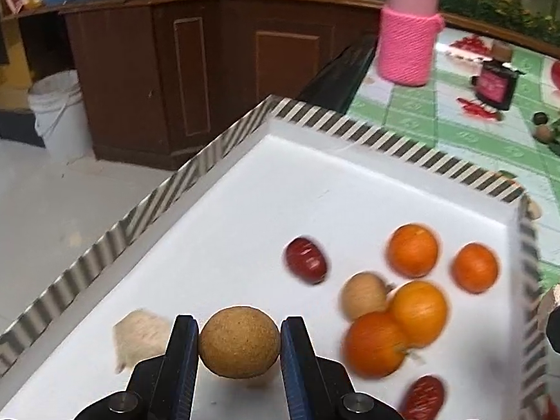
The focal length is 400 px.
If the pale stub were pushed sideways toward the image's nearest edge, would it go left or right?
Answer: Left
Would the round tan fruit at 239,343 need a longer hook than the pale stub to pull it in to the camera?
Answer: No
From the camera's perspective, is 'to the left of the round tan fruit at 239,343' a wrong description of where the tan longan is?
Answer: Yes
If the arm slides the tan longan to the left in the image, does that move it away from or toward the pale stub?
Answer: Toward
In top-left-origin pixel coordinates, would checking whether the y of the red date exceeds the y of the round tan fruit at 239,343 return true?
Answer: No
